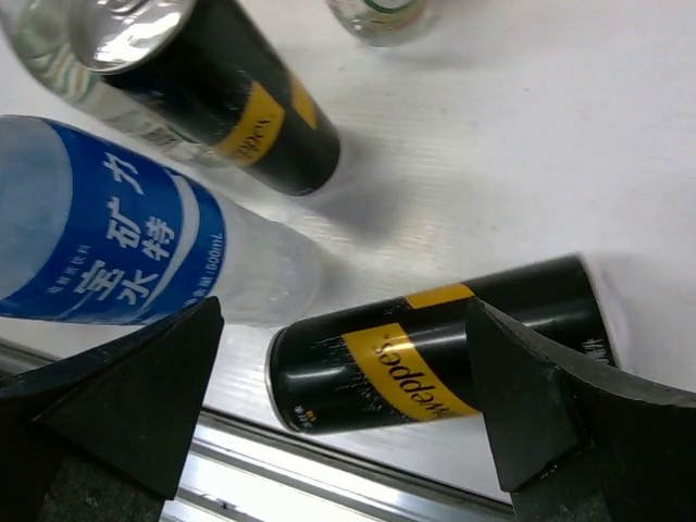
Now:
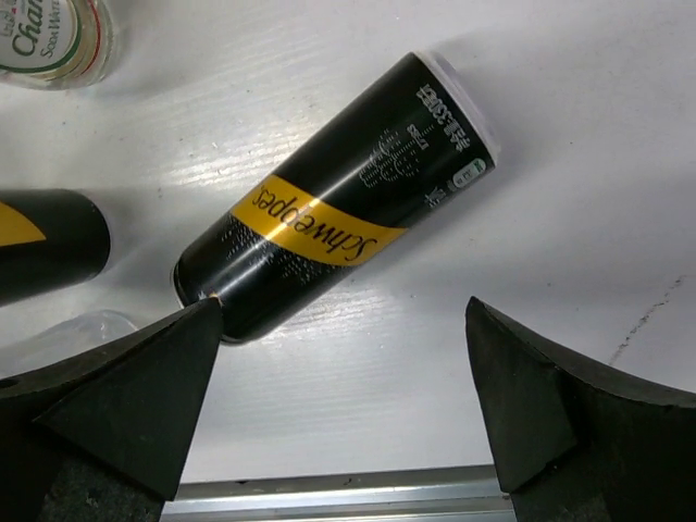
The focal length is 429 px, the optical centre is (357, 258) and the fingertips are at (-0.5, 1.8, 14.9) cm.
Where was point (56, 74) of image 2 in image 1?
[380, 18]
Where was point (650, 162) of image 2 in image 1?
out of view
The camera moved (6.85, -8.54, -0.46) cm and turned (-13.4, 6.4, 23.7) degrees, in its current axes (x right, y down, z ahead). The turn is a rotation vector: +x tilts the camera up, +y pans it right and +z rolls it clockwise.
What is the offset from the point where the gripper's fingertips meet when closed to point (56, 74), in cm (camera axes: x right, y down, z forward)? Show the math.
Match in image 1: (380, 18)
Lens distortion: small
With the camera's turn undone = (380, 18) rotated by (13.4, -6.4, -23.7) degrees = (191, -114)
Disparity in y = -114 - 74 = -188 px
Pixels from centre = -114 - 258 = -372 px
Depth = (focal length · move down - pixels from centre · move ahead) / disparity = (429 · (-8.54) - (-372) · (-0.46)) / (-188) = (-3663.66 - 171.12) / (-188) = -3834.78 / (-188) = 20.4 cm
Right of the camera ≈ -14.5 cm
Down from the camera ≈ -8.9 cm
Offset = (right, down, depth) - fingertips = (-14.5, -8.9, 20.4) - (-0.5, 1.8, 14.9) = (-14.0, -10.7, 5.5) cm
Between the fingers? no
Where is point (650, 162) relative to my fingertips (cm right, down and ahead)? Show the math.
Match in image 1: out of view, so can't triangulate
Estimated depth ≈ 18.1 cm
Right of the camera ≈ 12.6 cm
Down from the camera ≈ -4.1 cm
Offset = (right, down, depth) - fingertips = (12.6, -4.1, 18.1) - (-0.5, 1.8, 14.9) = (13.1, -5.9, 3.2) cm
Between the fingers? no
